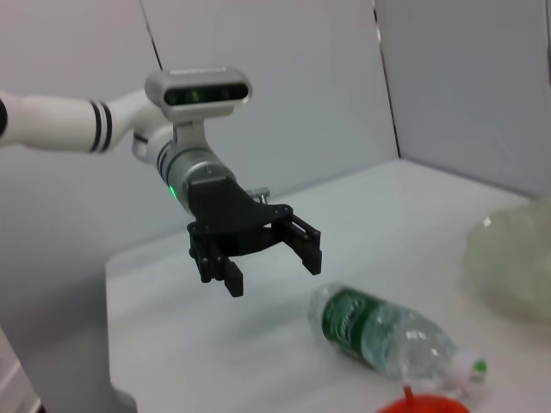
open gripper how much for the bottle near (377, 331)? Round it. 6 centimetres
